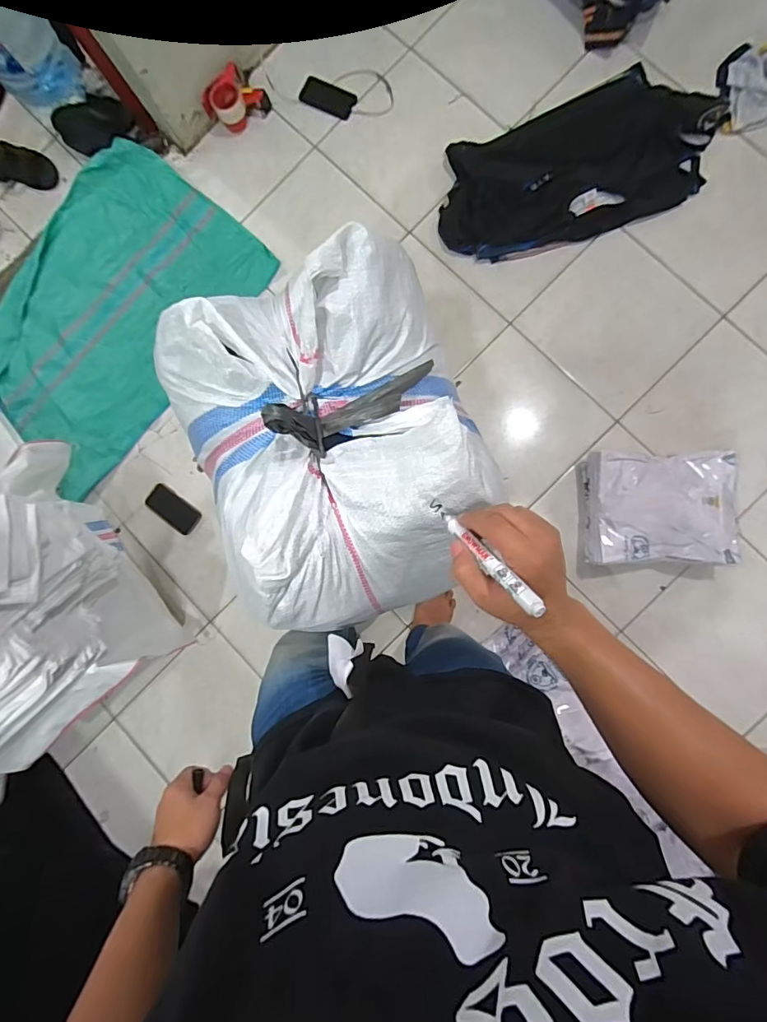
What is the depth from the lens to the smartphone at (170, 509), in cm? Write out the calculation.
Edges: (150, 492), (195, 527)
Physical size across the view ≈ 17.1 cm
Size in pixels = sqrt((195 - 150)^2 + (527 - 492)^2) = 57 px
Focal length ≈ 470 px
Distance = focal length * physical size / size in pixels = 470 * 17.1 / 57 = 141.0 cm
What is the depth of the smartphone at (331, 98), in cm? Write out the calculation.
Edges: (302, 87), (353, 109)
Physical size across the view ≈ 16.8 cm
Size in pixels = sqrt((353 - 302)^2 + (109 - 87)^2) = 56 px
Distance = focal length * physical size / size in pixels = 470 * 16.8 / 56 = 141.0 cm
